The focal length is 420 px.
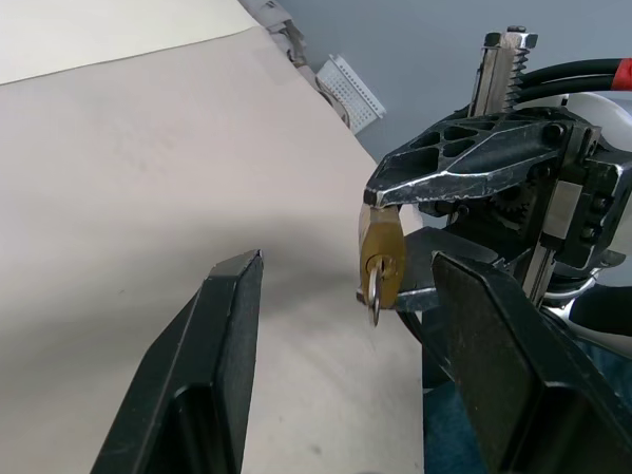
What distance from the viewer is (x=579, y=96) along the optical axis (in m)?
0.137

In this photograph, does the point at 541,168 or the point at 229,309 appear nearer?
the point at 229,309

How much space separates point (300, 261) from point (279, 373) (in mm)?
115

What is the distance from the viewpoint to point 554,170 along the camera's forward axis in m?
0.126

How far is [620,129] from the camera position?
0.448 ft

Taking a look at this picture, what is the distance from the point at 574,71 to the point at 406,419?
0.959ft

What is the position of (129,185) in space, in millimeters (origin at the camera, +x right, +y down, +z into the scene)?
(-119, -33, 263)

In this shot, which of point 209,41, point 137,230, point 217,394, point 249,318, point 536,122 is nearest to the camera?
point 217,394

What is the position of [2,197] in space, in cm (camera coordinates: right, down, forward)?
(-15.1, -1.9, 19.6)

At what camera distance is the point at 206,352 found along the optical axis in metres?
0.064

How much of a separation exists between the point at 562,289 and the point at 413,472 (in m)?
0.173

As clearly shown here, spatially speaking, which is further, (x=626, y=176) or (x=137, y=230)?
(x=137, y=230)

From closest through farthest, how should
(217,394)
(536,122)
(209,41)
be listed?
1. (217,394)
2. (536,122)
3. (209,41)

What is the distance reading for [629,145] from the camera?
0.445 ft

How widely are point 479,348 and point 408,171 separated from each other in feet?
0.146

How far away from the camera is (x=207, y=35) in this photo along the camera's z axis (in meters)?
0.468

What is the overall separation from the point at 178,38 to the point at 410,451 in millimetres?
434

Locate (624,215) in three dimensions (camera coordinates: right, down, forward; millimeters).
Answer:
(103, -7, 138)

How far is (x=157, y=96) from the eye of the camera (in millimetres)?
338

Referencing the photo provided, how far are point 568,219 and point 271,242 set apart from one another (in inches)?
9.62

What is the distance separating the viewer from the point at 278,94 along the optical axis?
53.2cm

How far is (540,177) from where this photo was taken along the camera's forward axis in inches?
5.03

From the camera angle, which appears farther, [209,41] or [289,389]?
[209,41]
